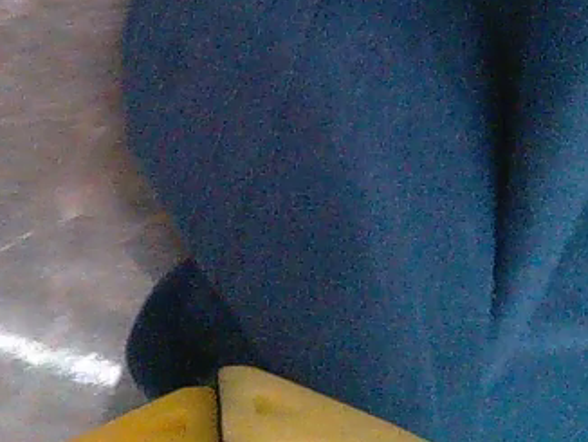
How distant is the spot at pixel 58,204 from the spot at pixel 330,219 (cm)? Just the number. 4.7
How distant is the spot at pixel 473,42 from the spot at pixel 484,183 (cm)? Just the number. 2.5
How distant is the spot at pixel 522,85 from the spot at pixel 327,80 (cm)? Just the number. 3.6
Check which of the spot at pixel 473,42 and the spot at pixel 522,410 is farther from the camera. spot at pixel 522,410
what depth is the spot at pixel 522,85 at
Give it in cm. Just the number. 12.5
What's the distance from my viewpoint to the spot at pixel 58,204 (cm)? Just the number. 12.0
